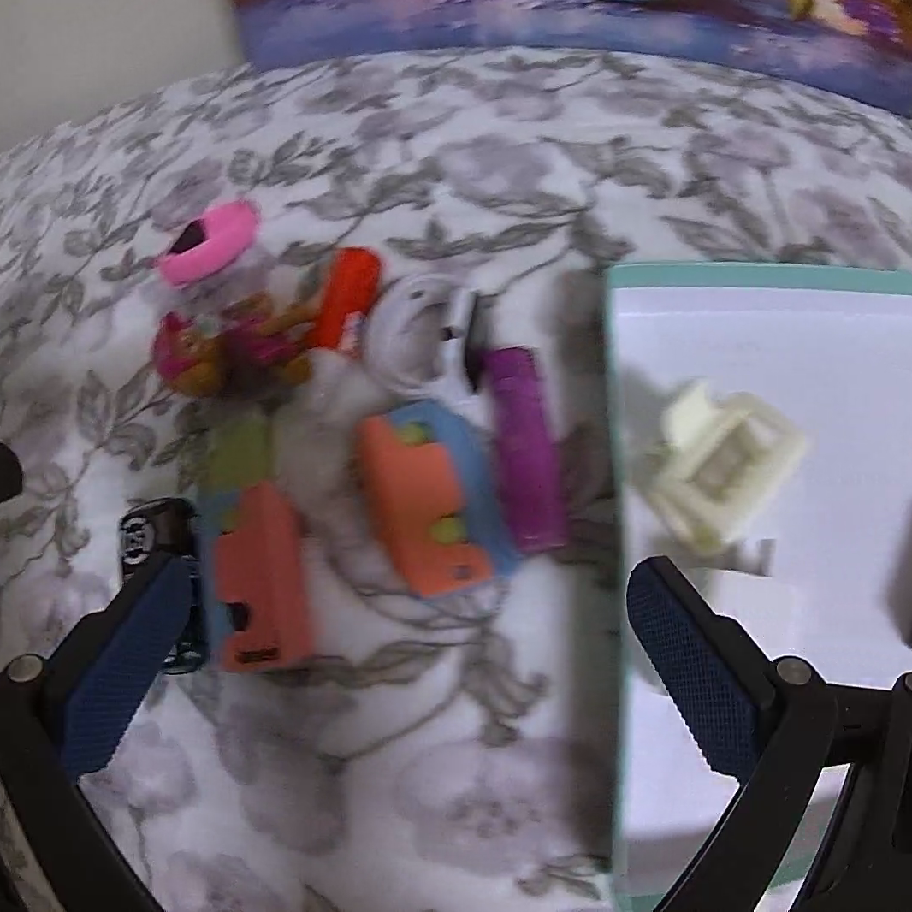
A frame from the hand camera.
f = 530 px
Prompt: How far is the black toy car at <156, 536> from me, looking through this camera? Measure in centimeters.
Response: 18.1 centimeters or so.

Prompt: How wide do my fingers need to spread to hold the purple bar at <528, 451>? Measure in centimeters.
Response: Looks like 2.1 centimeters.

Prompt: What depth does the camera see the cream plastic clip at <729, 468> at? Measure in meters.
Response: Looks like 0.144 meters.

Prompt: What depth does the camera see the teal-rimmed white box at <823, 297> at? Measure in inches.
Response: About 7.0 inches.

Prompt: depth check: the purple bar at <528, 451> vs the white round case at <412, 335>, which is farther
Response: I'd go with the white round case.

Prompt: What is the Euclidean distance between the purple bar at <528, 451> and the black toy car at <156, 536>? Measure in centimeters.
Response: 14.3 centimeters

